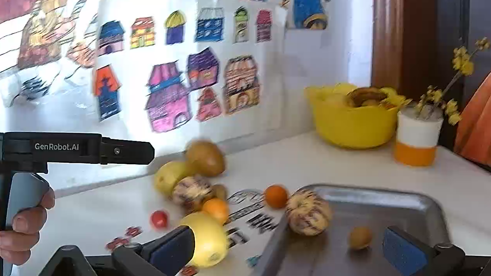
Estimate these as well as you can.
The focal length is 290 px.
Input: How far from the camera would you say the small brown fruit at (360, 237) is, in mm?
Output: That's 286 mm.
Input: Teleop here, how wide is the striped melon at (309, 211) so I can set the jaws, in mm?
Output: The striped melon at (309, 211): about 53 mm.
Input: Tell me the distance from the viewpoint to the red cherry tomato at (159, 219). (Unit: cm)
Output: 32 cm or so.
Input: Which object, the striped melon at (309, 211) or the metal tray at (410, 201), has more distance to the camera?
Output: I think the metal tray.
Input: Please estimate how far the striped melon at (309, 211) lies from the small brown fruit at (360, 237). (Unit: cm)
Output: Around 6 cm, point to point.
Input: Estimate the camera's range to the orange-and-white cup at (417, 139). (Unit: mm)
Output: Close to 443 mm.
